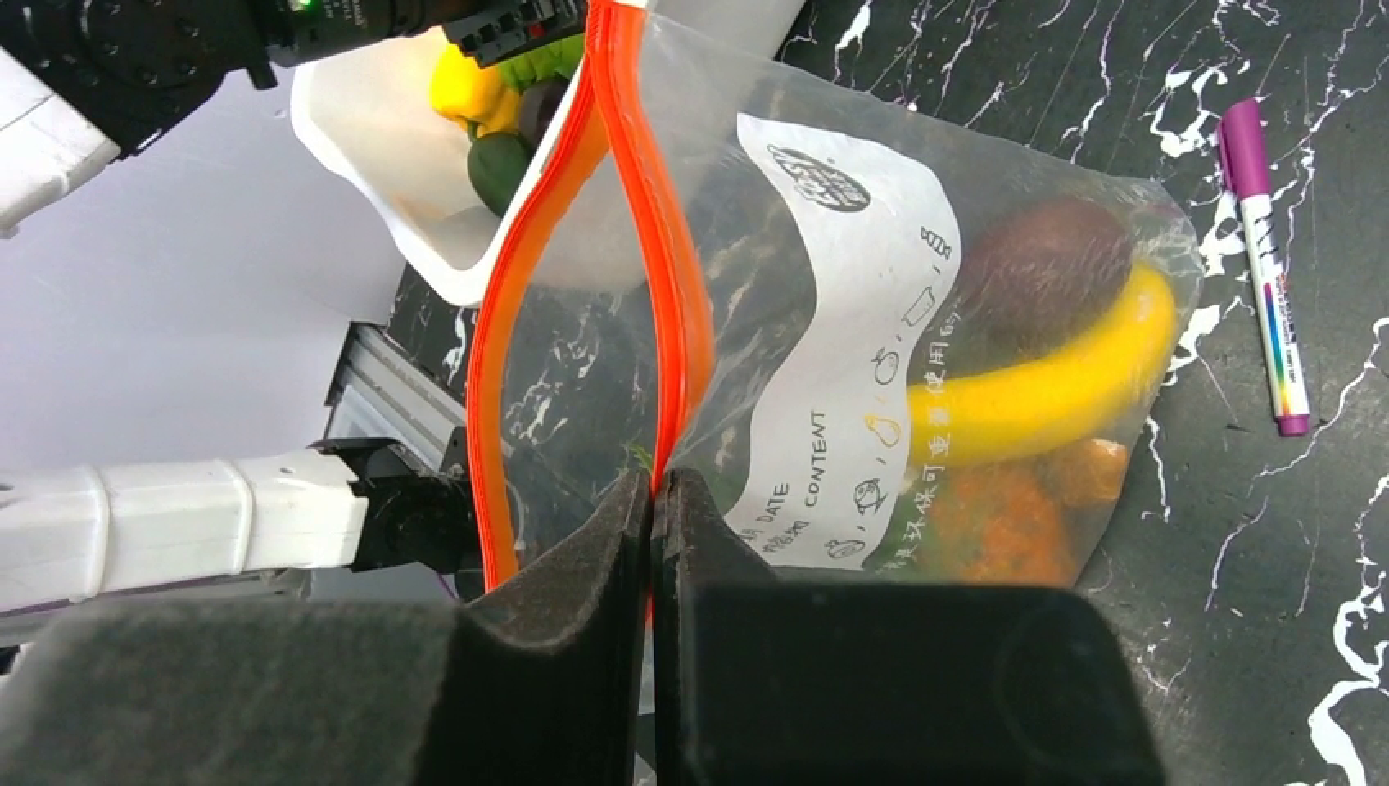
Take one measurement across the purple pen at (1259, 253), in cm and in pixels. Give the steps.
Actual size ≈ 14.0 cm
Endpoints: (1234, 104), (1290, 434)
Size in pixels = sqrt((1290 - 1234)^2 + (434 - 104)^2) = 335 px
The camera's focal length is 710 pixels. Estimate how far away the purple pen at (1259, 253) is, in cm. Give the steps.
Depth = focal length * actual size / size in pixels = 710 * 14.0 / 335 = 29.7 cm
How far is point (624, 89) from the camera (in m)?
0.140
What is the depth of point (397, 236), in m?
0.425
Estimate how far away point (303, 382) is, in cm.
71.4
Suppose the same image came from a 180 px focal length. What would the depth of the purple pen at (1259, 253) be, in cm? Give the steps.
Depth = focal length * actual size / size in pixels = 180 * 14.0 / 335 = 7.5 cm
